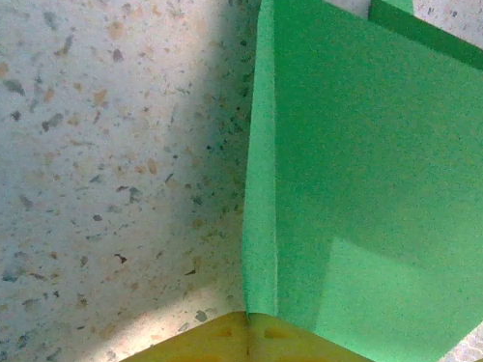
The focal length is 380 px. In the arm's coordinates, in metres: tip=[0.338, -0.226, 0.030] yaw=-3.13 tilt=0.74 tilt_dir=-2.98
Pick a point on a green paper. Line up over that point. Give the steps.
Green paper: at (398, 204)
Where the gripper would land: (202, 298)
Gap right in the image ≈ 0.028 m
Gap up in the image ≈ 0.033 m
Image right, in the arm's axes = (cos(yaw), sin(yaw)) = (cos(-3.13), sin(-3.13)) = (-1.000, -0.012)
Image up, in the arm's axes = (-sin(yaw), cos(yaw)) = (0.012, -1.000)
Move = gap right * image right + gap up * image up = 0.028 * (-1.000, -0.012) + 0.033 * (0.012, -1.000) = (-0.028, -0.033) m
Goal = tip + move = (0.338, -0.226) + (-0.028, -0.033) = (0.310, -0.259) m
Distance to move = sqrt((-0.028)^2 + (-0.033)^2) = 0.043 m
Lined up before moving (within 0.02 m)? 0.043 >= 0.02, so no
